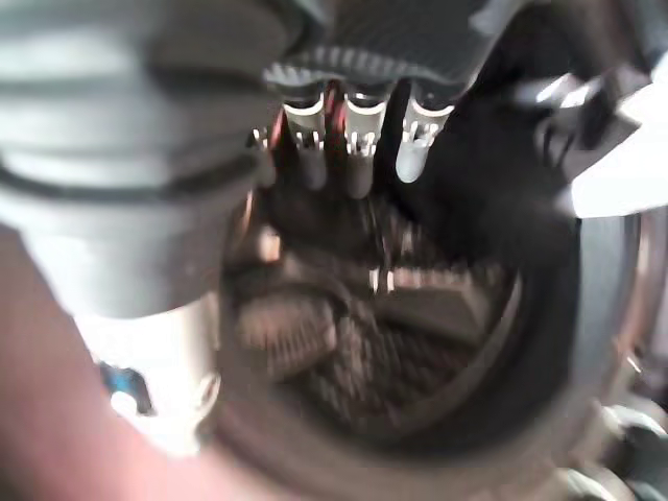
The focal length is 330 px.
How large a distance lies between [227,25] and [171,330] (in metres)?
0.057

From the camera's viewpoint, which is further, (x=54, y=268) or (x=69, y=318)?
(x=69, y=318)

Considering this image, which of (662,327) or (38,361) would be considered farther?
(662,327)

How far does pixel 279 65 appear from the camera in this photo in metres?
0.062

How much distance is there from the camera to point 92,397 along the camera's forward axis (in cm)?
15.0

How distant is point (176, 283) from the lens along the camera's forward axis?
6.6 centimetres

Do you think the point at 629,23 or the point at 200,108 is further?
the point at 629,23

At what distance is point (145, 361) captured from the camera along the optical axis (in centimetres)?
7.3

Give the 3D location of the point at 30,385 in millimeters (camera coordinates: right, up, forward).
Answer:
(-125, -52, 142)

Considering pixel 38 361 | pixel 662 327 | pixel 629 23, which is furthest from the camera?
pixel 662 327

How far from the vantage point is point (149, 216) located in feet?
0.179

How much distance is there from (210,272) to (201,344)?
19 mm

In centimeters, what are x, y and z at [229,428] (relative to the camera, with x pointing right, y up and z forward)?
(-4.4, -7.9, 16.1)

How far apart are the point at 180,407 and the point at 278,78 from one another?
0.083 metres

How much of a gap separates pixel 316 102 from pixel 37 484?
204mm

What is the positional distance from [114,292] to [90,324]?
0.011 m

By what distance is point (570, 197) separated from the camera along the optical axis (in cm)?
25.8

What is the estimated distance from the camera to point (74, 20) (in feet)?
0.117

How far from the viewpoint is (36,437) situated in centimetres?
14.3

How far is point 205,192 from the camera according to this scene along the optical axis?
0.058 metres

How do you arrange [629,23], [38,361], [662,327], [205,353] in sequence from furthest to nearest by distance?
1. [662,327]
2. [629,23]
3. [38,361]
4. [205,353]

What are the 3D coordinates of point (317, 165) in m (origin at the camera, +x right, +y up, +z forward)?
(0.000, 0.054, 0.176)
